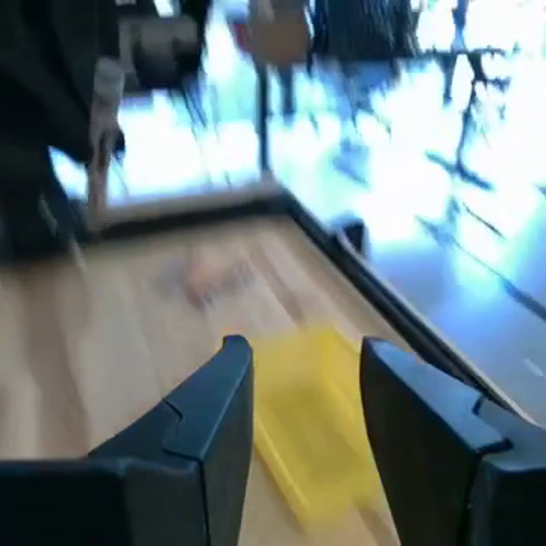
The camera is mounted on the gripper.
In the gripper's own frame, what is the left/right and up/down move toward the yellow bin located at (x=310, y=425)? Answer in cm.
right: 2.5 centimeters and down: 21.4 centimeters
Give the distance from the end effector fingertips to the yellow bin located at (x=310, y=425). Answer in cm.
approx. 33.1 centimeters
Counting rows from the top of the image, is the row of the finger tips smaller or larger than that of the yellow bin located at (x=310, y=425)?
smaller
